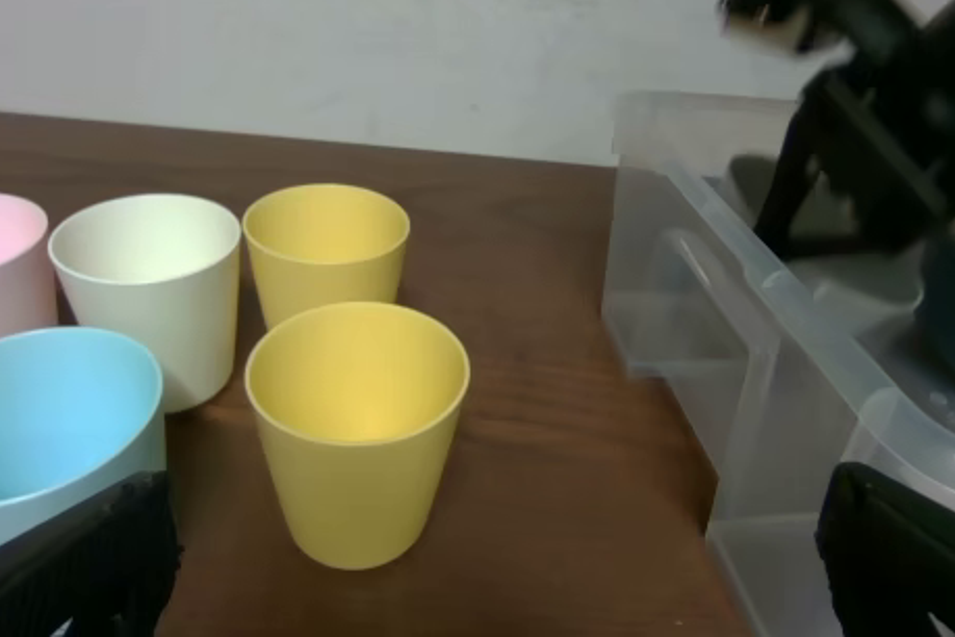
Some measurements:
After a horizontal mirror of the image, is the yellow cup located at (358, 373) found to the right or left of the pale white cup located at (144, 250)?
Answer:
left
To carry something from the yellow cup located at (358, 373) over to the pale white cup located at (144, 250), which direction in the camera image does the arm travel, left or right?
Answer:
left
